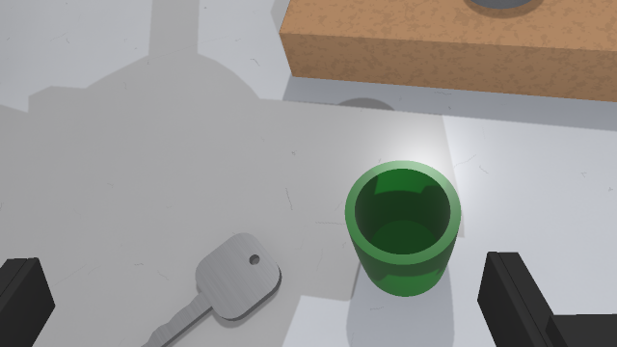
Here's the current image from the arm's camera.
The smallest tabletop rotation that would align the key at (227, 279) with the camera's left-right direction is 38 deg.
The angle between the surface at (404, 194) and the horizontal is 88 deg.
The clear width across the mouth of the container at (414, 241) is 27 mm.
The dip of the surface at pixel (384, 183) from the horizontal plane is 89 deg.
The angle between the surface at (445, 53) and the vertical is 0 deg.
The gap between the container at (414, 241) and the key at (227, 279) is 29 mm.
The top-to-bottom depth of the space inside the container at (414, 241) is 35 mm.
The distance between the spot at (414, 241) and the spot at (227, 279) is 67 mm.
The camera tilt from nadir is 31 deg.
